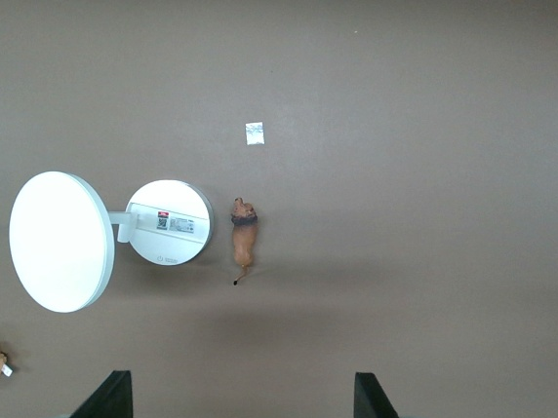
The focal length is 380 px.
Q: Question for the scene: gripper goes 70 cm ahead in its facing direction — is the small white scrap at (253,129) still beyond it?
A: No
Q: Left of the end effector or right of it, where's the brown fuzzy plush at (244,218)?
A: To grasp the brown fuzzy plush at (244,218), the jaws have to slide left.
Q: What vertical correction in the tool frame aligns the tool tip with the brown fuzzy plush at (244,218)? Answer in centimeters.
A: In end-effector coordinates, the vertical delta from the gripper's pointing axis to the brown fuzzy plush at (244,218) is 6 cm up.
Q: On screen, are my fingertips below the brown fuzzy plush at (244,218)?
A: Yes.
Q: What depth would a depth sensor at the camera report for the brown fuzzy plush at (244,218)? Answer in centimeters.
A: Along the camera's viewing axis, the brown fuzzy plush at (244,218) is 47 cm out.
